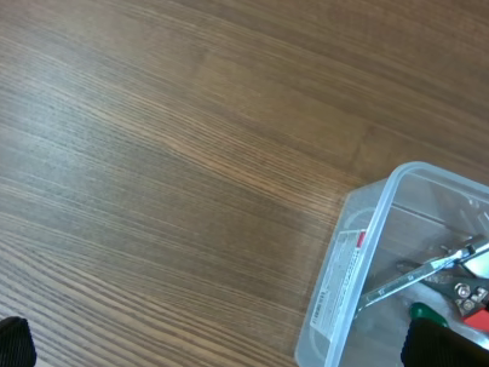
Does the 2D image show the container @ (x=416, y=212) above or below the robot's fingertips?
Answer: above
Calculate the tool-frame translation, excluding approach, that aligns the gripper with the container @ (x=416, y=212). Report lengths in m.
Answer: 0.178 m right, 0.098 m down
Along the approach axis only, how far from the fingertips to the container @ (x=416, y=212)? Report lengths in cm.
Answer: 24.5 cm
